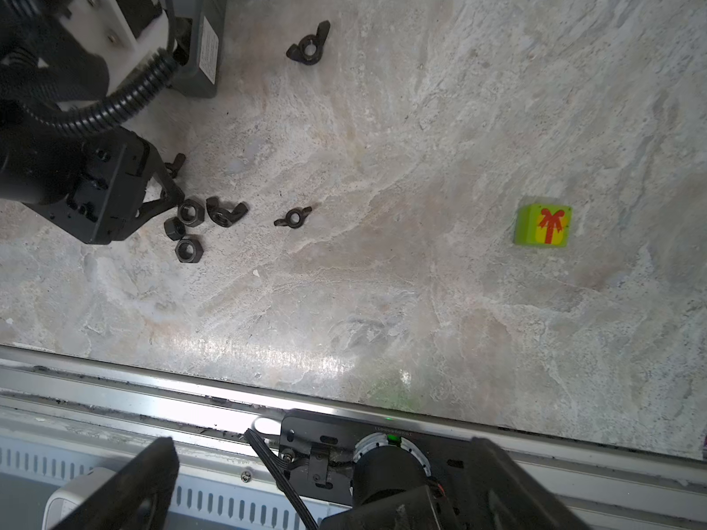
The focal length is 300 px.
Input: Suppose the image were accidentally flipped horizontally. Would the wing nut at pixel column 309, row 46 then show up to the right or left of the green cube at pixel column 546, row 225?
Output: right
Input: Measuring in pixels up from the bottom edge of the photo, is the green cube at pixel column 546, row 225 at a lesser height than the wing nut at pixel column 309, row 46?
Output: yes
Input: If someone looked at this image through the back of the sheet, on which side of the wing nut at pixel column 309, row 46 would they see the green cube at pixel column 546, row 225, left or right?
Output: left
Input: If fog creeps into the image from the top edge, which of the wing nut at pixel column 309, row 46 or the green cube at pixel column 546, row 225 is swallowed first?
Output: the wing nut
